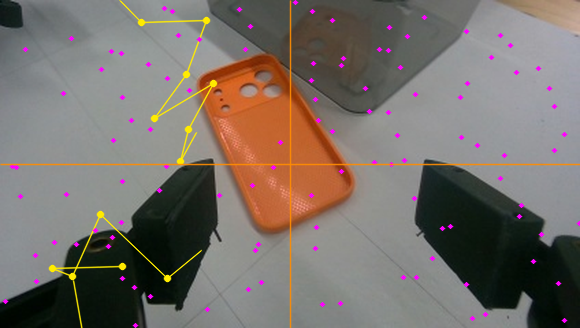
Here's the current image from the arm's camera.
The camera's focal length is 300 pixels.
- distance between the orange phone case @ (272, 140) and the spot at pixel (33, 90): 236mm
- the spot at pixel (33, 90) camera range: 277mm
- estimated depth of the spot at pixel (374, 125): 242mm
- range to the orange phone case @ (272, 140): 237mm
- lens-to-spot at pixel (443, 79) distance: 265mm
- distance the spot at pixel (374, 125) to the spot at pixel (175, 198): 199mm
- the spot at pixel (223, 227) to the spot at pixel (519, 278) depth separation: 136mm
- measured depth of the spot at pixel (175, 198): 73mm
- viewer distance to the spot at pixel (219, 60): 289mm
